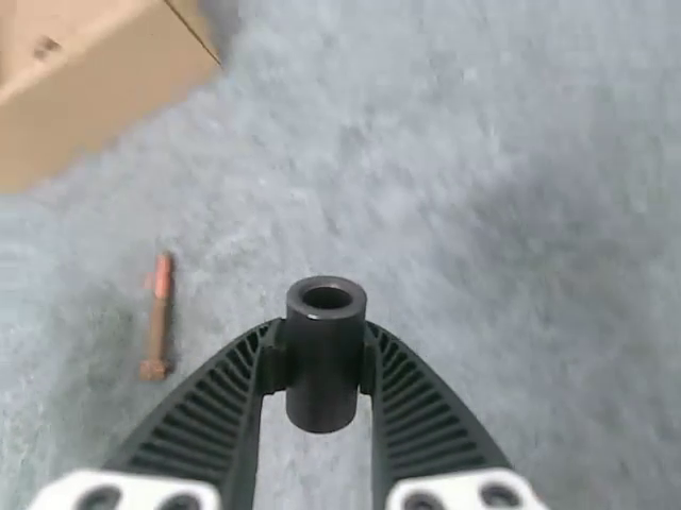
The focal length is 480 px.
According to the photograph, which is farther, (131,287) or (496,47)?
(131,287)

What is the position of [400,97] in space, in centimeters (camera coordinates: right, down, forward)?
(2.9, -9.3, 28.2)

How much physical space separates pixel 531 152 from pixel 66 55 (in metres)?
0.261

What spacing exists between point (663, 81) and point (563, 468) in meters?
0.196

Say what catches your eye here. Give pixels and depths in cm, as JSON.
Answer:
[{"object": "dark sleeve", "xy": [325, 355], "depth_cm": 11.5}]

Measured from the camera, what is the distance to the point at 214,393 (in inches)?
3.85

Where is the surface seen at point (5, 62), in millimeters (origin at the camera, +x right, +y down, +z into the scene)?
(-280, -157, 387)

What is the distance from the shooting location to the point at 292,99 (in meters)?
0.303

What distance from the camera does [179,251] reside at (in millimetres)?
298

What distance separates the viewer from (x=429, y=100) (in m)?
0.276

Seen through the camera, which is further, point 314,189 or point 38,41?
point 38,41

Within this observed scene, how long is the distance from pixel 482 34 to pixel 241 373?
9.86 inches

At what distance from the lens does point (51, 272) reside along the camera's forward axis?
0.321 meters

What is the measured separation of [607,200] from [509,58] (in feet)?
0.316

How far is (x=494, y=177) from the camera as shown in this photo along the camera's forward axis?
0.255 meters

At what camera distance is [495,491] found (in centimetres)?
7.5

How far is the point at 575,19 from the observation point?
0.264 m

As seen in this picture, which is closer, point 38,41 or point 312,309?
point 312,309
